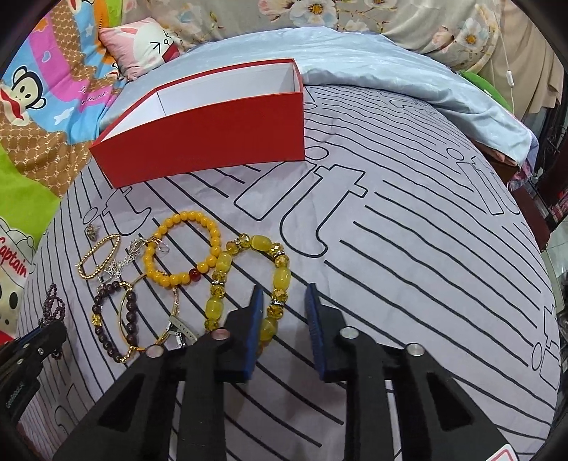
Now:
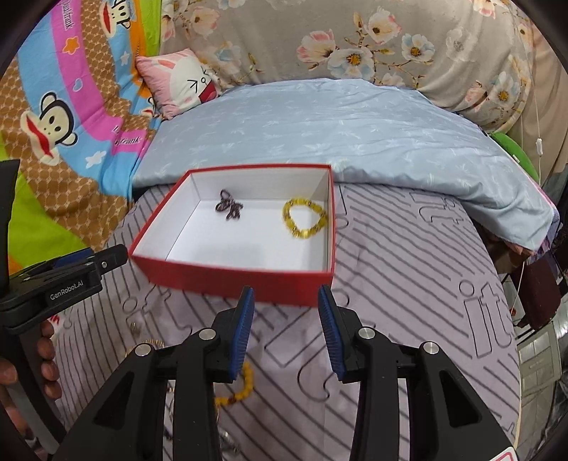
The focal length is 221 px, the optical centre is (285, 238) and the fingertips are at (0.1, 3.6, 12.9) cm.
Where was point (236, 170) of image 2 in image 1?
[200, 77]
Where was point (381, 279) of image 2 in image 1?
[359, 137]
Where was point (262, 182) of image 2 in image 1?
[227, 84]
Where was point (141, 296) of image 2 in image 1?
[102, 204]
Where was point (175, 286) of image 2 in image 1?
[137, 181]
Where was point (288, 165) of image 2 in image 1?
[252, 64]
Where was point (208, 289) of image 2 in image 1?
[172, 170]
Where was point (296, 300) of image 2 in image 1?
[268, 157]
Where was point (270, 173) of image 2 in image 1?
[234, 74]
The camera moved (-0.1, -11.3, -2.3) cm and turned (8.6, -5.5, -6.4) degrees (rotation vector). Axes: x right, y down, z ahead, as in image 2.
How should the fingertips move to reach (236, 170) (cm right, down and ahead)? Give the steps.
Match in image 1: (200, 77)
Lens distortion: too large to triangulate
Estimated depth ≈ 32.0 cm
Right of the camera ≈ -7.4 cm
Down from the camera ≈ -10.5 cm
Offset = (right, down, depth) - fingertips = (-7.4, -10.5, 32.0) - (0.1, 3.6, 12.9) = (-7.5, -14.1, 19.1) cm
Between the fingers? no
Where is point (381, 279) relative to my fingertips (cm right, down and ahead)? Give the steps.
Match in image 1: (359, 137)
Lens distortion: too large to triangulate
Estimated depth ≈ 23.6 cm
Right of the camera ≈ 11.2 cm
Down from the camera ≈ 4.7 cm
Offset = (right, down, depth) - fingertips = (11.2, 4.7, 23.6) - (0.1, 3.6, 12.9) = (11.1, 1.1, 10.7) cm
Between the fingers? no
